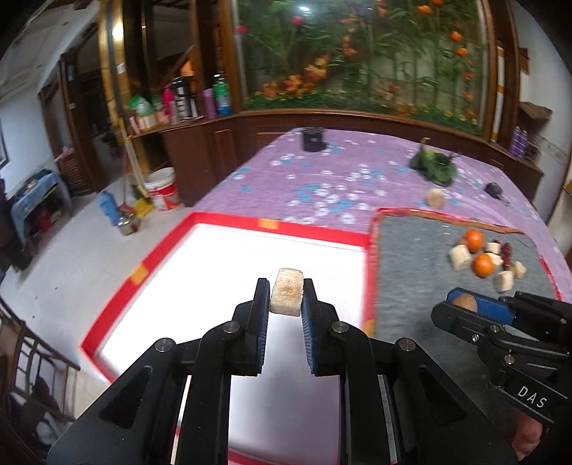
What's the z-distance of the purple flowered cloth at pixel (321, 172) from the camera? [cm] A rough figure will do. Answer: 47cm
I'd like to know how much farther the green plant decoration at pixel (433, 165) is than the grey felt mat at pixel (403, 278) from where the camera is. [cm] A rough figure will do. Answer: 18cm
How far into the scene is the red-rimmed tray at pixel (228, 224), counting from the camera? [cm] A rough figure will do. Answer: 32cm
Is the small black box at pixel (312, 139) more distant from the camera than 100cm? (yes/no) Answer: no
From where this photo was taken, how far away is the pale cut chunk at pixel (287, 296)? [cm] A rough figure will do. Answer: 10cm
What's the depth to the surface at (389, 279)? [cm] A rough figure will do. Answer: 23cm
